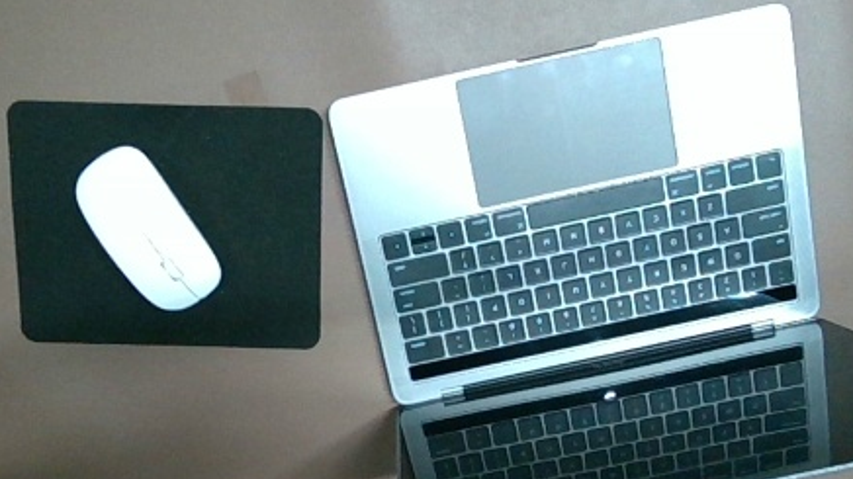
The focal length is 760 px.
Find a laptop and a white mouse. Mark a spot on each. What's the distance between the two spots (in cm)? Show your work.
Laptop: pixel (578, 212), depth ≈ 50.4 cm
White mouse: pixel (143, 229), depth ≈ 48.5 cm
Difference across the image ≈ 28.3 cm
Depth difference = 50.4 − 48.5 = 1.9 cm
Total distance = √(difference across the image² + depth difference²) = √(28.3² + 1.9²) = 28.4 cm
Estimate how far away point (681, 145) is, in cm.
49.7
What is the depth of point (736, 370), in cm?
47.4
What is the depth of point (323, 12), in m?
0.481
